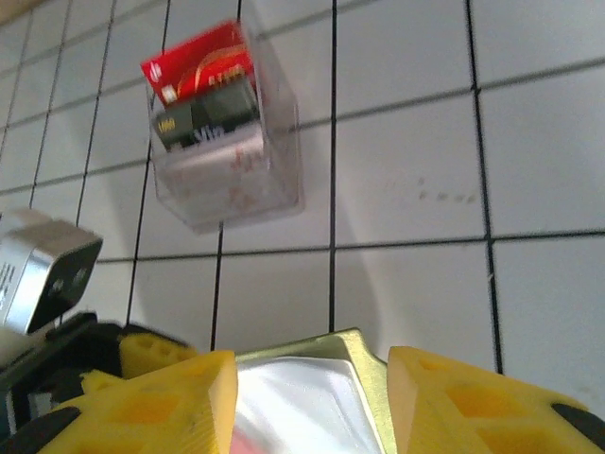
the spot at pixel x=295, y=286 distance from lens (cm)	27.0
the spot at pixel x=97, y=36 range from camera (cm)	46.9
proximity winner the spot at pixel x=119, y=241 vs the spot at pixel x=601, y=166	spot at pixel x=601, y=166
measured distance the spot at pixel x=596, y=280 to the spot at pixel x=295, y=286 (cm)	17.7
the spot at pixel x=224, y=52 z-depth (cm)	25.6
distance from camera to the spot at pixel x=45, y=270 (cm)	15.5
distance between the spot at pixel x=224, y=52 and the spot at pixel x=97, y=36 (cm)	32.1
